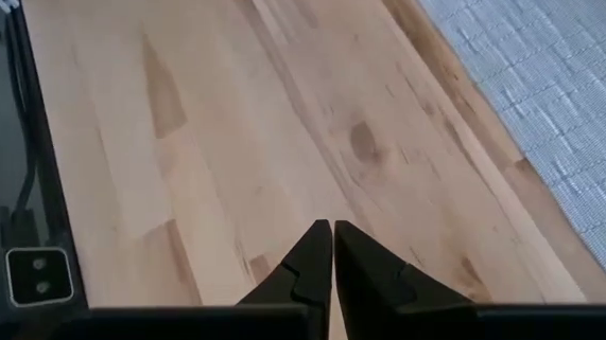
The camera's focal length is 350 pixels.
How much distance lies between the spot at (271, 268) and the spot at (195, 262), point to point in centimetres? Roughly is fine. Between the spot at (271, 268) and the spot at (195, 262), the distance is 6 centimeters.
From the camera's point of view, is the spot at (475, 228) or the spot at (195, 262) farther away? Of the spot at (195, 262) and the spot at (475, 228), the one sitting further away is the spot at (195, 262).
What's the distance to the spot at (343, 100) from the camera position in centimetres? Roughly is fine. From where the picture was taken, the spot at (343, 100) is about 25 centimeters away.
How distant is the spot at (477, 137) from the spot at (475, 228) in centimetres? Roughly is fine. The vector from the spot at (475, 228) to the spot at (477, 137) has a length of 6 centimeters.
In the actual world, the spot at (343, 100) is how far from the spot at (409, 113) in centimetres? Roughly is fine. The spot at (409, 113) lies at a distance from the spot at (343, 100) of about 5 centimeters.
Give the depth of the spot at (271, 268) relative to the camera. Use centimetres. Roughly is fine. The estimated depth of the spot at (271, 268) from the camera is 24 centimeters.
